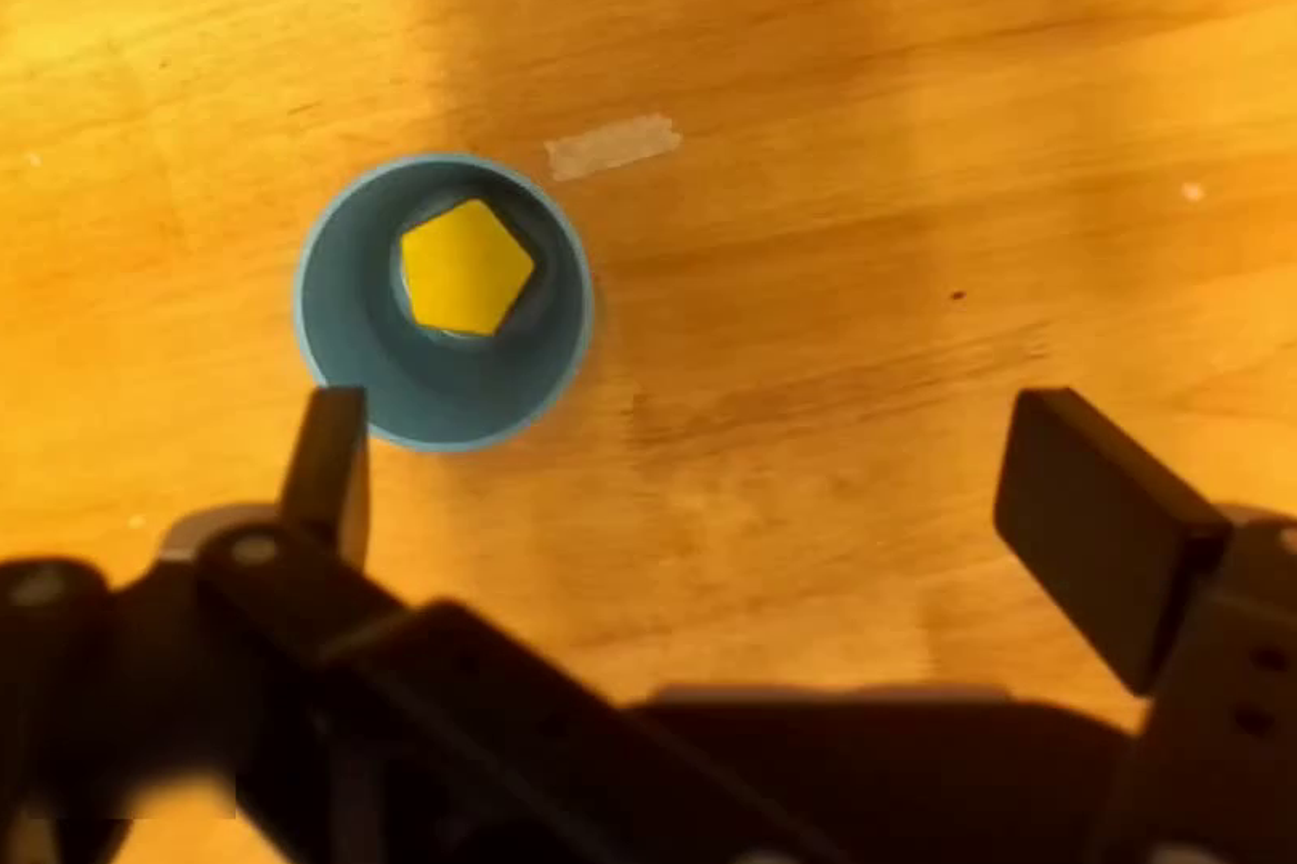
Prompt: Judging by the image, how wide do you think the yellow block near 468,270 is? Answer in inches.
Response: 1.6 in

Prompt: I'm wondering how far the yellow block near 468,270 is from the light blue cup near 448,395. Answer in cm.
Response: 4.6 cm

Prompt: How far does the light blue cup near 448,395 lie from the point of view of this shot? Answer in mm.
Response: 355 mm

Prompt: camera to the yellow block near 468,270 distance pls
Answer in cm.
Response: 37.8 cm

